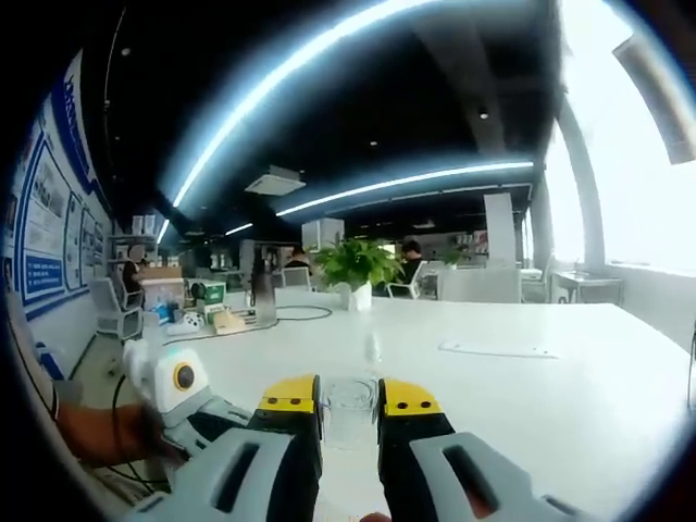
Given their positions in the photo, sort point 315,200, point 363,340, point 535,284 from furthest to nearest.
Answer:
point 315,200 > point 535,284 > point 363,340

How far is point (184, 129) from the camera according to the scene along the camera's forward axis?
1952mm

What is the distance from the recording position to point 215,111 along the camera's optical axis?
183.2 cm

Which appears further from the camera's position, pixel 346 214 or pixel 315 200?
pixel 346 214

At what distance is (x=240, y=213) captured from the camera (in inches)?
201.87

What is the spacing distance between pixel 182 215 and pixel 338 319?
6.14 metres

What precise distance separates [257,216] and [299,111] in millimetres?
3732

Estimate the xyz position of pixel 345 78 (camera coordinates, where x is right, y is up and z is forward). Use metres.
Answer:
(-0.110, 1.875, 1.697)

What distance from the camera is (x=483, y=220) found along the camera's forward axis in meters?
4.84

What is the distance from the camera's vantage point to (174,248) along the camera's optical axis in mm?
4471

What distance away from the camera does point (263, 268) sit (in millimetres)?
757

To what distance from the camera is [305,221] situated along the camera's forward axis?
19.746 feet

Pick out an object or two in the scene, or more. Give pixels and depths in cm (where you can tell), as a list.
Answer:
- small clear cover (350, 412)
- potted plant (355, 268): 92.1 cm

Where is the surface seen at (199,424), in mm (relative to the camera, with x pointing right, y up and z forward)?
(-143, -142, 138)

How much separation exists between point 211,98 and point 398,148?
2.62 m

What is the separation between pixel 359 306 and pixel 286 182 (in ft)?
11.40

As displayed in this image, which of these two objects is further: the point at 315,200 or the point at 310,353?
the point at 315,200

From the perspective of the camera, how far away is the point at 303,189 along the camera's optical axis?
169.42 inches
